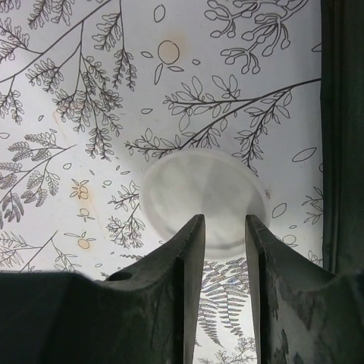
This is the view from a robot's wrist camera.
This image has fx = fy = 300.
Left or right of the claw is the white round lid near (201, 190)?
left
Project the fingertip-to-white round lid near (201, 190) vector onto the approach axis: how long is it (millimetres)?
13
